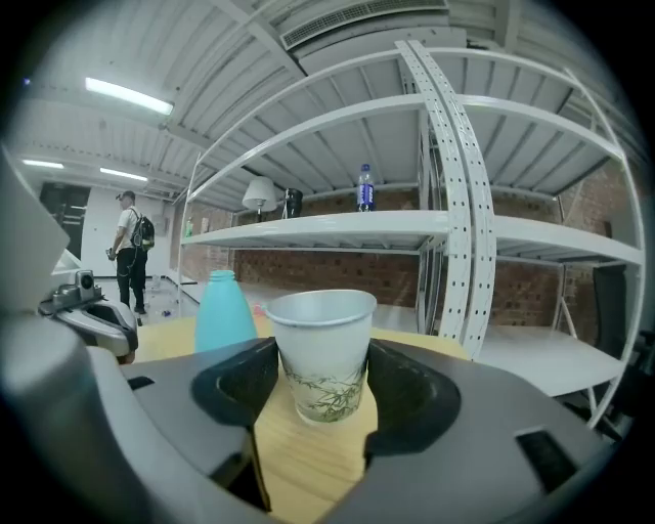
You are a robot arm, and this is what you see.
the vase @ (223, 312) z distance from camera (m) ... 0.135
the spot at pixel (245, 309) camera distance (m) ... 0.155
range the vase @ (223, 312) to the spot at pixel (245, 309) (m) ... 0.024
